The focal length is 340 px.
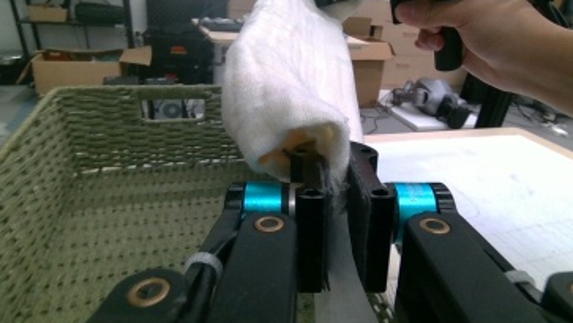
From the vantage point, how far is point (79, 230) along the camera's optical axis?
35.8 centimetres

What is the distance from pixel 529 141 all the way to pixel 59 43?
333.1 centimetres

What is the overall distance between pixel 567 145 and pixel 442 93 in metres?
0.98

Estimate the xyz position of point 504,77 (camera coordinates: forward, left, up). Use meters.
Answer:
(0.271, -0.178, 0.068)

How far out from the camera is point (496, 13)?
249 millimetres

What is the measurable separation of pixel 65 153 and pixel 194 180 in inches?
5.89

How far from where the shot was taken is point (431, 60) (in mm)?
3134

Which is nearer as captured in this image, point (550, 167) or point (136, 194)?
point (136, 194)

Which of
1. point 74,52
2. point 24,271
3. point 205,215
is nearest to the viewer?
point 24,271

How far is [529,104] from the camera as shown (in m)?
3.23

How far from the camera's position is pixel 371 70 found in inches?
104.15

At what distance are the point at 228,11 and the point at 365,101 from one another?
49.49 inches

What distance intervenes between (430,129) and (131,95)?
2407 mm

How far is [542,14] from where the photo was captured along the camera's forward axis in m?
0.26

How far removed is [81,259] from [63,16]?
284.8cm

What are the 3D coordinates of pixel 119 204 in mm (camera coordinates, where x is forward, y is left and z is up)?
(399, 192, -49)

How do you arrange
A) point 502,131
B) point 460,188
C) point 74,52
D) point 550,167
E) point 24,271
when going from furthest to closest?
point 74,52 → point 502,131 → point 550,167 → point 460,188 → point 24,271

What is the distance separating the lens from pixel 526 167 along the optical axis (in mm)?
587

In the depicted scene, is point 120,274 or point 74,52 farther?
point 74,52

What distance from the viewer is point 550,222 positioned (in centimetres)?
44.6

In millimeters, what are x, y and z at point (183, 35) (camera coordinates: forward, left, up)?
(2689, 804, 992)

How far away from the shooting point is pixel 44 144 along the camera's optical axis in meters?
0.35

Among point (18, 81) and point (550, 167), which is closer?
point (550, 167)
